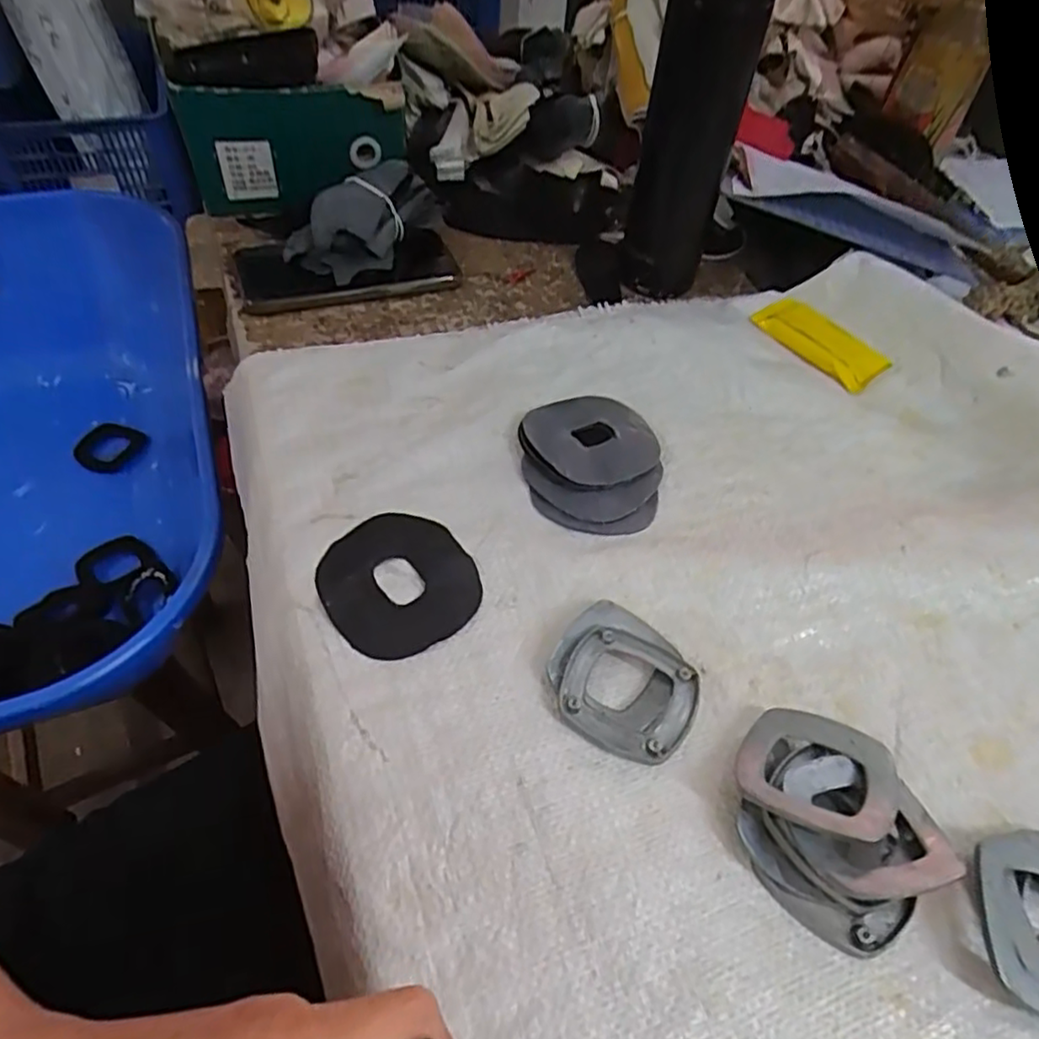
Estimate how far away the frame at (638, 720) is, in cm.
32.2
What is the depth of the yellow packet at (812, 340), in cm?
50.7
